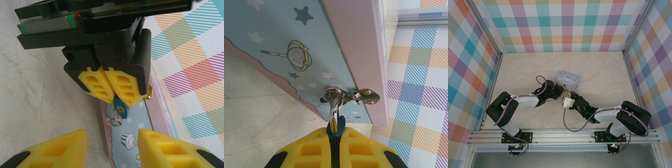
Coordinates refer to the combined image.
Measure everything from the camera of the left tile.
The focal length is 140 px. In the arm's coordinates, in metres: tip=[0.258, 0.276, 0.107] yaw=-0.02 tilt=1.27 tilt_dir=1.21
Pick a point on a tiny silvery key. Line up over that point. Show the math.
Tiny silvery key: at (119, 112)
Spot straight below the gripper: (47, 156)
Offset right in the image: about 0.024 m
Offset up in the image: about 0.031 m
Image right, in the arm's axes = (cos(yaw), sin(yaw)) = (cos(-0.02), sin(-0.02)) = (1.000, -0.020)
Image up, in the arm's axes = (-sin(yaw), cos(yaw)) = (0.020, 1.000)
Move = offset right * image right + offset up * image up = 0.024 * (1.000, -0.020) + 0.031 * (0.020, 1.000) = (0.025, 0.031) m
Target = tip + move = (0.258, 0.276) + (0.025, 0.031) = (0.283, 0.307) m
Length of the move = sqrt(0.025^2 + 0.031^2) = 0.040 m
Lined up before the move (within 0.02 m)? 0.040 >= 0.02, so no
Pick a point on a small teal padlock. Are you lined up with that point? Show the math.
Small teal padlock: at (121, 104)
Spot straight below the gripper: (47, 156)
Offset right in the image: about 0.018 m
Offset up in the image: about 0.034 m
Image right, in the arm's axes = (cos(yaw), sin(yaw)) = (cos(-0.02), sin(-0.02)) = (1.000, -0.020)
Image up, in the arm's axes = (-sin(yaw), cos(yaw)) = (0.020, 1.000)
Move = offset right * image right + offset up * image up = 0.018 * (1.000, -0.020) + 0.034 * (0.020, 1.000) = (0.019, 0.034) m
Target = tip + move = (0.258, 0.276) + (0.019, 0.034) = (0.277, 0.310) m
Length of the move = sqrt(0.019^2 + 0.034^2) = 0.039 m
Lined up (within 0.02 m)? 0.039 >= 0.02, so no
